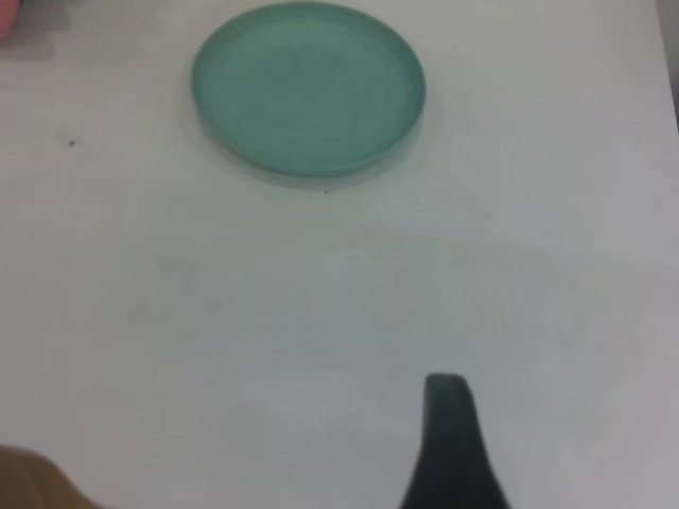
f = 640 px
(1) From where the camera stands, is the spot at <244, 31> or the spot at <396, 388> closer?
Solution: spot at <396, 388>
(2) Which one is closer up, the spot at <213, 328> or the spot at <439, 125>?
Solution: spot at <213, 328>
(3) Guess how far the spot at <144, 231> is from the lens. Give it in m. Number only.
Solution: 0.500
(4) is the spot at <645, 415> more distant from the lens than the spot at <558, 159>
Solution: no
